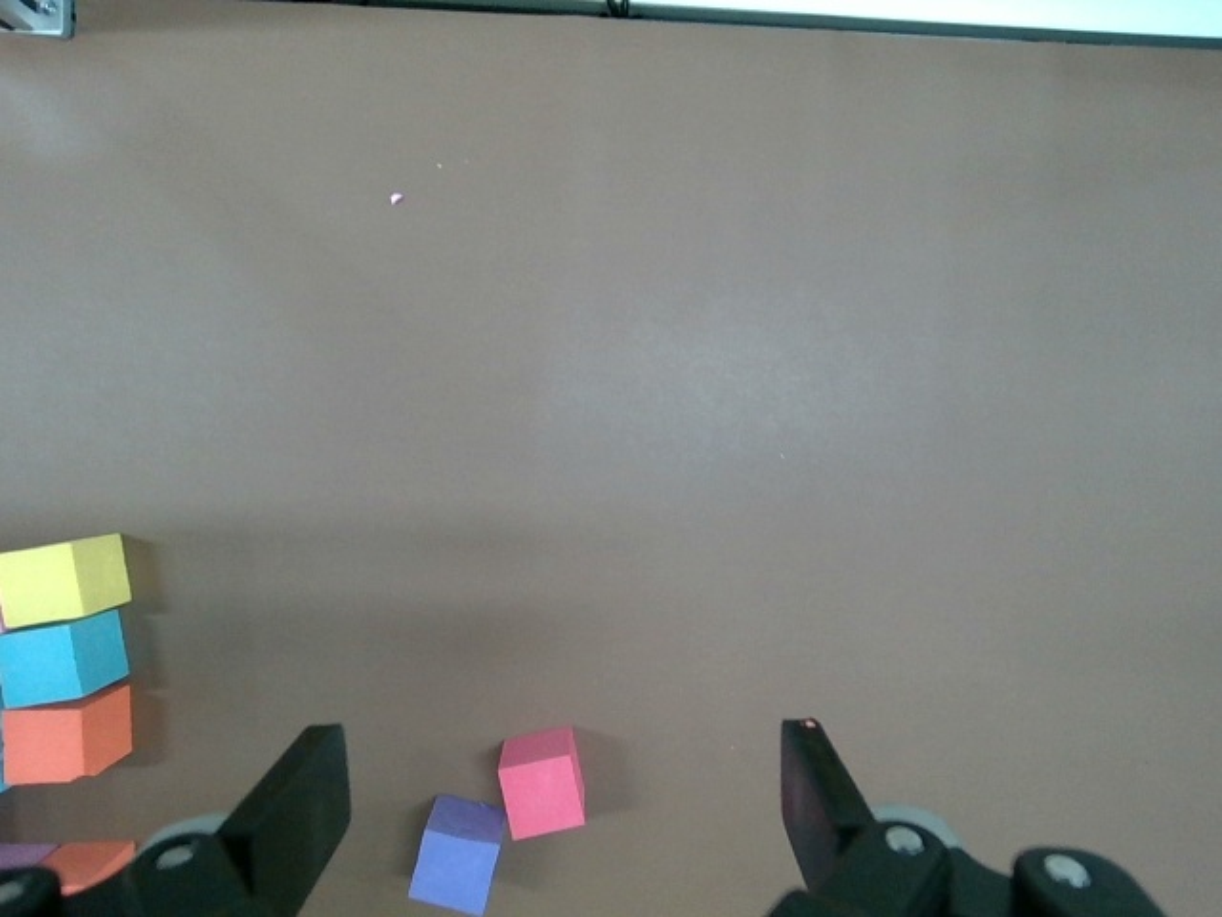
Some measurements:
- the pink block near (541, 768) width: 6.2 centimetres
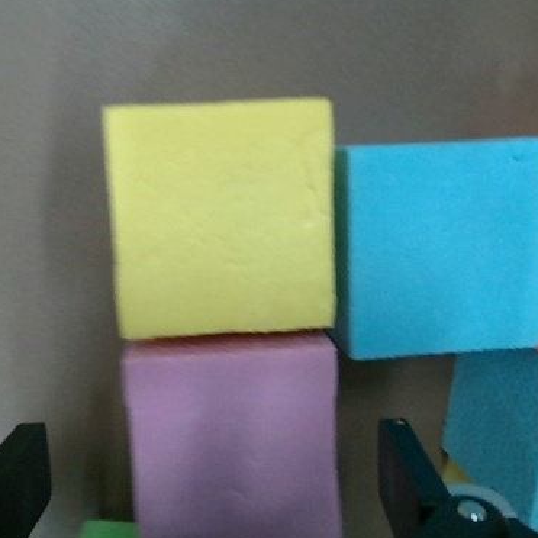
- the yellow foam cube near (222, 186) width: 5.7 centimetres
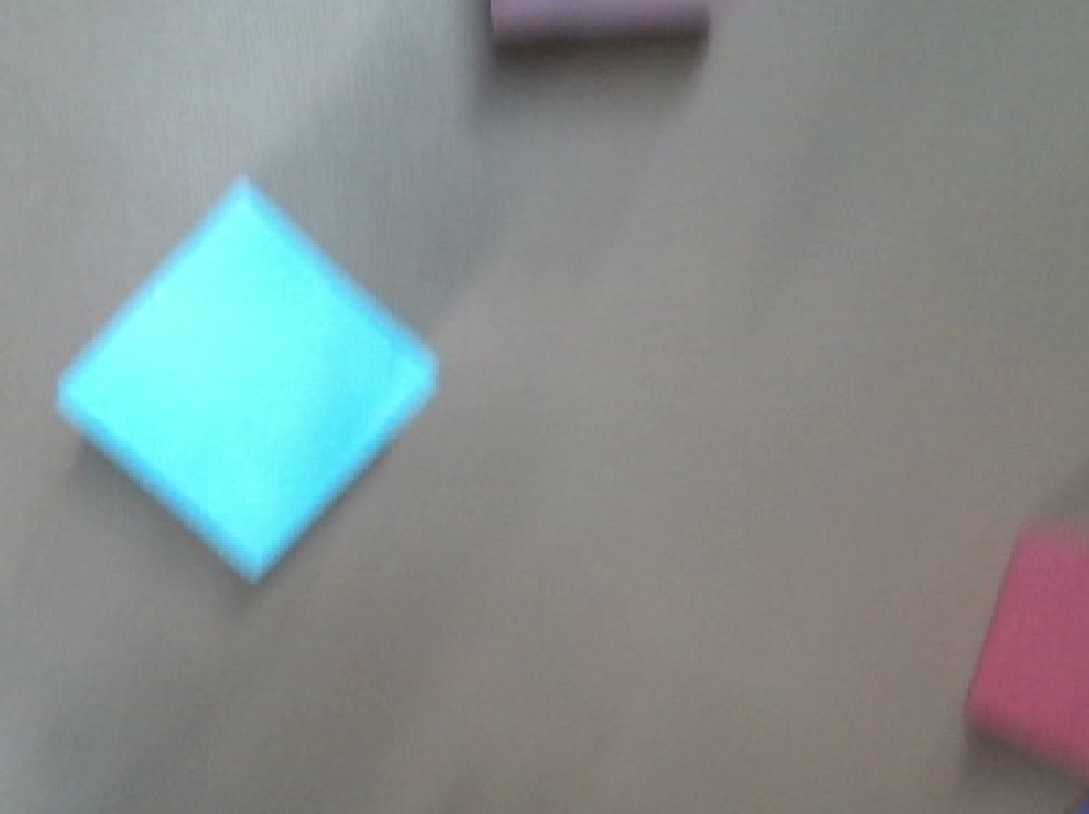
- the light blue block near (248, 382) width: 6.0 centimetres
